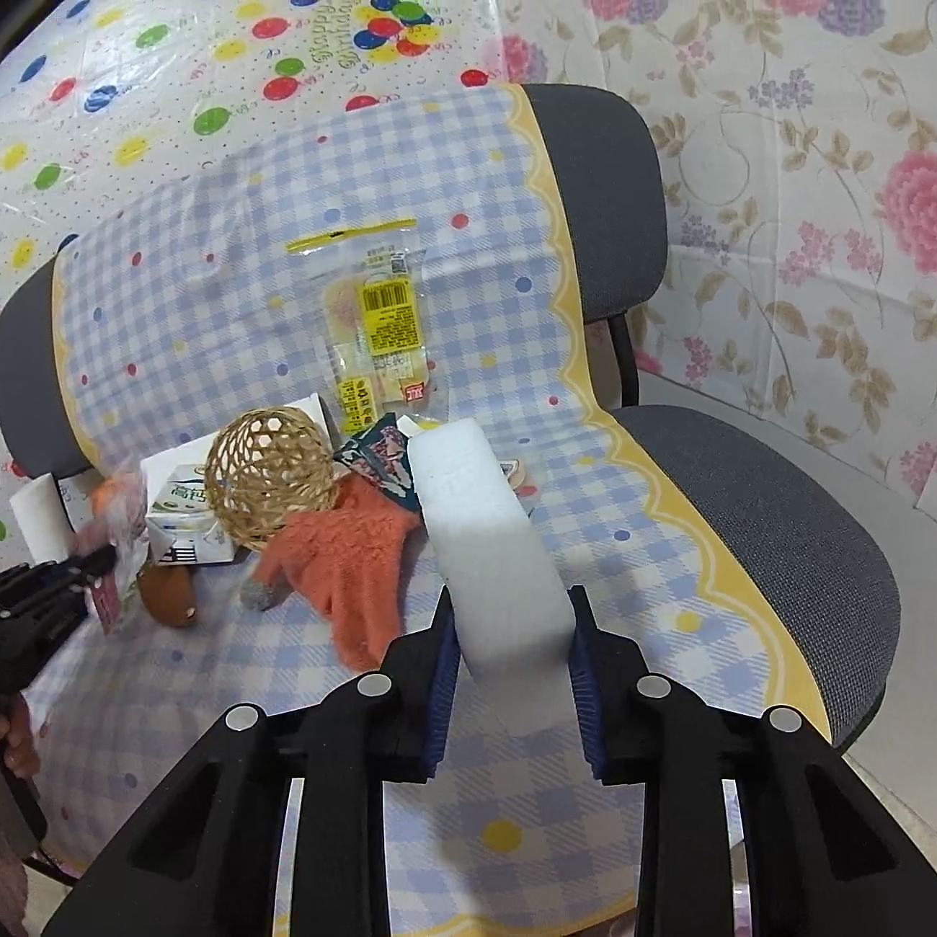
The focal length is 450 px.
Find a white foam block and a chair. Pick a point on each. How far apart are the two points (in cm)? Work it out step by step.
White foam block: at (489, 547), depth ≈ 12.3 cm
Chair: at (758, 520), depth ≈ 24.6 cm
Offset in the image plane ≈ 16.0 cm
Depth offset = 24.6 - 12.3 = 12.3 cm
Total distance = √(offset in the image plane² + depth offset²) = √(16.0² + 12.3²) = 20.2 cm
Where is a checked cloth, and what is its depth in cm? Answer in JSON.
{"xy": [434, 829], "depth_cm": 13.8}
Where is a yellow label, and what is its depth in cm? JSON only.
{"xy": [381, 324], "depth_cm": 37.2}
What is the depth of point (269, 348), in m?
0.359
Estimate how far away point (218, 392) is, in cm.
35.8
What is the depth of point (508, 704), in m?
0.119
